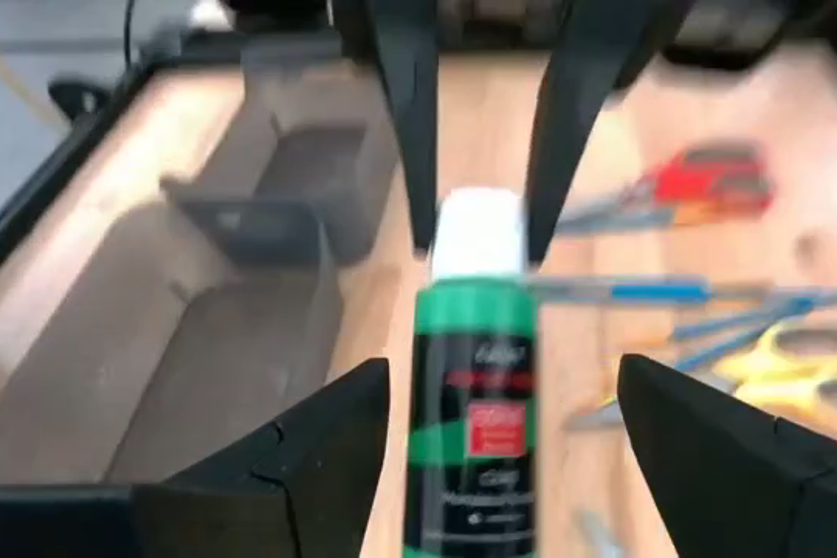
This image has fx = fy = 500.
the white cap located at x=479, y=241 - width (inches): 0.9
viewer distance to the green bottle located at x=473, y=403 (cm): 11.0
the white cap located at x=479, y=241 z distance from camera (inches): 4.9
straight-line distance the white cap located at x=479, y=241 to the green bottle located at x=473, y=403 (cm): 4.0
